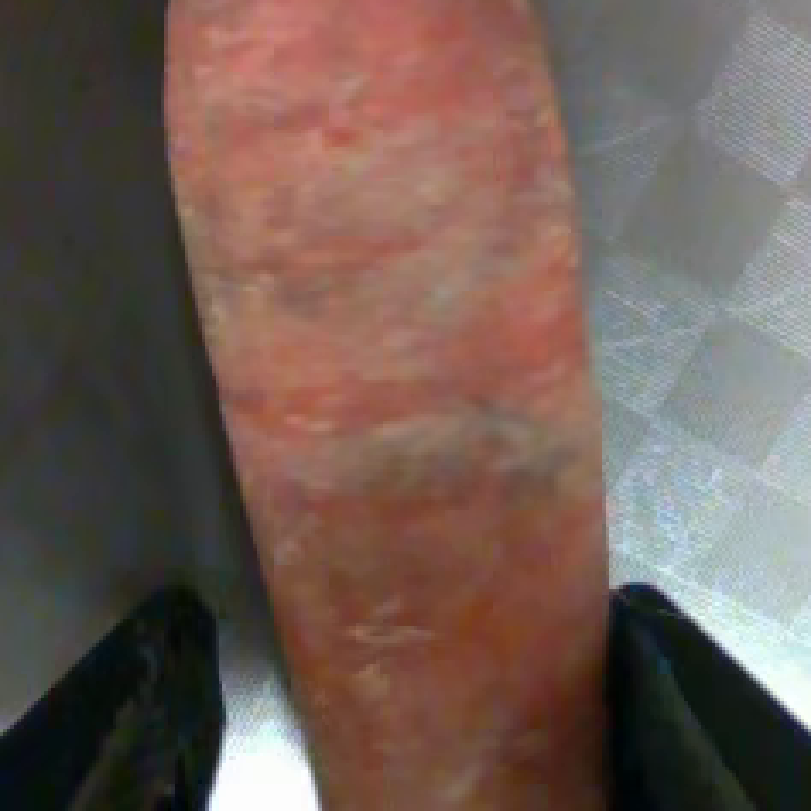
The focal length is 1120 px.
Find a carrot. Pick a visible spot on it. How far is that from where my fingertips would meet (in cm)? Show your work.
Where the fingertips would meet: at (380, 646), depth ≈ 9.5 cm
Carrot: at (371, 179), depth ≈ 7.1 cm
Ahead = object depth − fingertip depth = 7.1 − 9.5 = -2.4 cm
Right of the fingertips ≈ 0.0 cm
Down from the fingertips ≈ -3.8 cm
Total distance = √(ahead² + right² + down²) = √((-2.4)² + 0.0² + (-3.8)²) = 4.5 cm
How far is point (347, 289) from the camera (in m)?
0.072
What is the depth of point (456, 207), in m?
0.072
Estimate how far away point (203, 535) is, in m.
0.098
